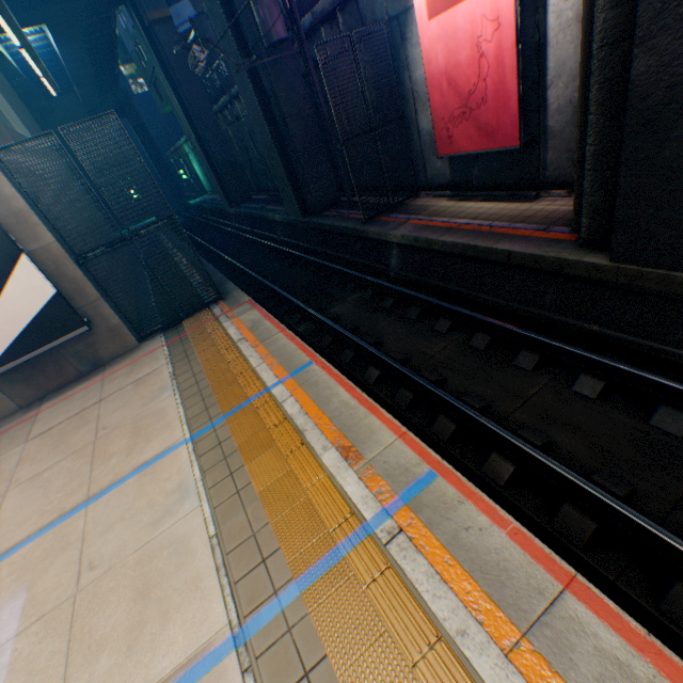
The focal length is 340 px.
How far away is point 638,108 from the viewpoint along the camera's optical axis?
4352mm

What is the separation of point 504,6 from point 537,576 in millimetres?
9479

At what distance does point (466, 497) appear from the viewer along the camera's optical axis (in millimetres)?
3348

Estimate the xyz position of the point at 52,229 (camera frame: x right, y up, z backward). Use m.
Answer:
(-6.64, 2.57, -7.86)

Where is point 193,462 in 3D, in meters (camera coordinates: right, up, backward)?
(-2.15, -1.76, -4.97)

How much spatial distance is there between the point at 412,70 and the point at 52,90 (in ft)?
34.5

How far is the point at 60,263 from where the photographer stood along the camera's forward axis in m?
7.82

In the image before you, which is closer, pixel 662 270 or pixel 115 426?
pixel 662 270

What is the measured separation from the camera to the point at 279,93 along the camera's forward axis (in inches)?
497

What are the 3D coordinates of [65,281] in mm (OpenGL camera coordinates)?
(-6447, 1409, -7980)

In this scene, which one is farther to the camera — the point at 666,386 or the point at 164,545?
the point at 666,386

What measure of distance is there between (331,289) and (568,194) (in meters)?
6.78

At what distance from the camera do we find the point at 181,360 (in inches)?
307

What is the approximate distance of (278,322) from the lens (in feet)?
25.5

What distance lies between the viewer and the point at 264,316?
327 inches

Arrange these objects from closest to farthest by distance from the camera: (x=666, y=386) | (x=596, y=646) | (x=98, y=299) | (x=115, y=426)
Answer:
(x=596, y=646) → (x=666, y=386) → (x=115, y=426) → (x=98, y=299)

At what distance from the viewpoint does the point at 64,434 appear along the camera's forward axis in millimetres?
6738

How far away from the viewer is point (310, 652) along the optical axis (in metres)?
2.76

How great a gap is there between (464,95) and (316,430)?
8744mm

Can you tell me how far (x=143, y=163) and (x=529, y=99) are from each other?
9080 millimetres

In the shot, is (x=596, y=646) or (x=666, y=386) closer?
(x=596, y=646)

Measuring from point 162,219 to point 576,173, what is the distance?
9106mm

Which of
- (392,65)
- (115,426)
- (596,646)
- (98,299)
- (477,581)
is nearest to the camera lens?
(596,646)
